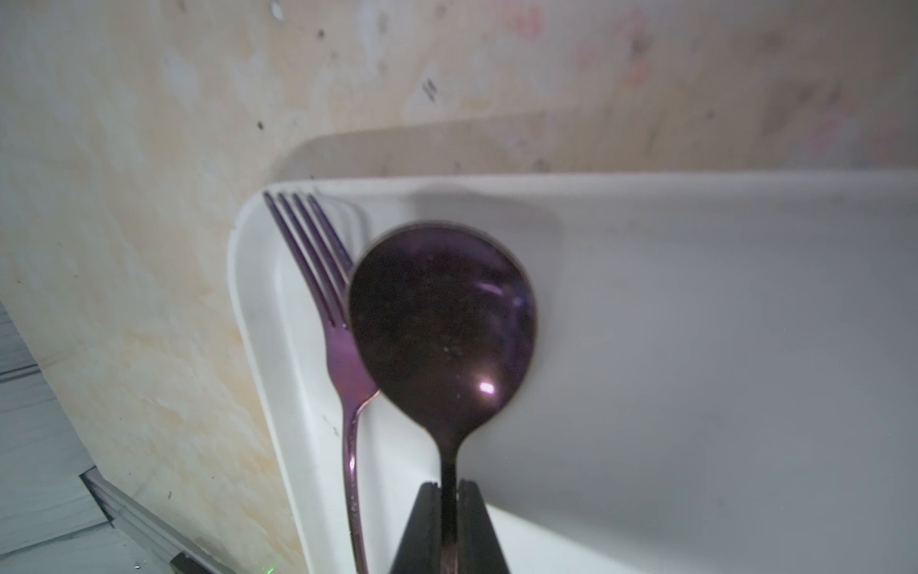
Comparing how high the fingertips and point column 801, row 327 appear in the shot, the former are lower.
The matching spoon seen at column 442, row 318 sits 0.051 m from the gripper's fingertips.
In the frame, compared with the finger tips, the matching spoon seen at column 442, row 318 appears higher.
